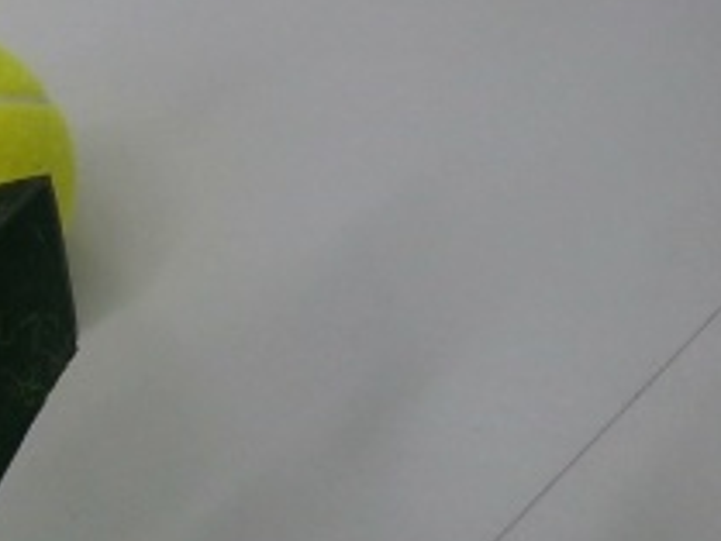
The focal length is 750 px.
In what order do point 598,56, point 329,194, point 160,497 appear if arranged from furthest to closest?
point 598,56
point 329,194
point 160,497

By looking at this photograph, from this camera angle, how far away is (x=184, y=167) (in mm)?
216

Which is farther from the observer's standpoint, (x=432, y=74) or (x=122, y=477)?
(x=432, y=74)

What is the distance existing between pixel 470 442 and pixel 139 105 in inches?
5.42

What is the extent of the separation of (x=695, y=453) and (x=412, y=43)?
153 millimetres

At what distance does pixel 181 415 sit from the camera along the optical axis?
0.590 feet

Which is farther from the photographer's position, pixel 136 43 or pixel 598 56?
pixel 598 56

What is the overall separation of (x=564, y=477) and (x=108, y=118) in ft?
0.531

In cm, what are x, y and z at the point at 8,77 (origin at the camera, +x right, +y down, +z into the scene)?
(-7.4, -4.1, 15.6)

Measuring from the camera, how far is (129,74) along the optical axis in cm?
23.1

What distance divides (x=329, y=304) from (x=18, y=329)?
0.121 m

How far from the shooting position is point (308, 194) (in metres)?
0.216

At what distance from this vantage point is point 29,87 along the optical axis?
16.2cm

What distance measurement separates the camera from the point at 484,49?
25.3cm

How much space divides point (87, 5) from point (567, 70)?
6.30 inches

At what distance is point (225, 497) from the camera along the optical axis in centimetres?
17.1

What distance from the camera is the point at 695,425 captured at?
7.71 inches

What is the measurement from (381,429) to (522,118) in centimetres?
11.4

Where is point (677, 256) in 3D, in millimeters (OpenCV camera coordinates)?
(94, -4, 222)

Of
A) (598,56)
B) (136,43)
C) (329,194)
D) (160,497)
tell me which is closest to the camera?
(160,497)

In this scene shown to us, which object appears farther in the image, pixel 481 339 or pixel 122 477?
pixel 481 339

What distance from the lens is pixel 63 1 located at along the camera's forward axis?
0.243 m

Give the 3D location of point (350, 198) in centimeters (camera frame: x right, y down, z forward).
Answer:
(-0.3, -2.1, 21.6)
